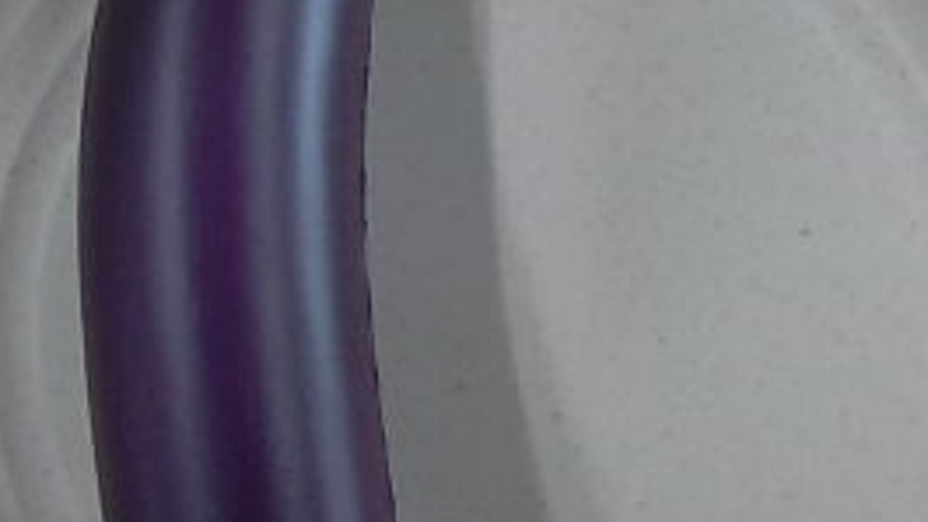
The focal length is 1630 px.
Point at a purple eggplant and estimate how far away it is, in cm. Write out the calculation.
Position in the image: (225, 289)
Opposite edges: (87, 381), (374, 358)
Apparent size = sqrt((374 - 87)^2 + (381 - 358)^2) = 288 px
True size ≈ 4.1 cm
Distance = focal length * true size / apparent size = 1630 * 4.1 / 288 = 23.2 cm
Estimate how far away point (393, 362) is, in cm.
27.0
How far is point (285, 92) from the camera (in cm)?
23.8
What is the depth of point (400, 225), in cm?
27.3
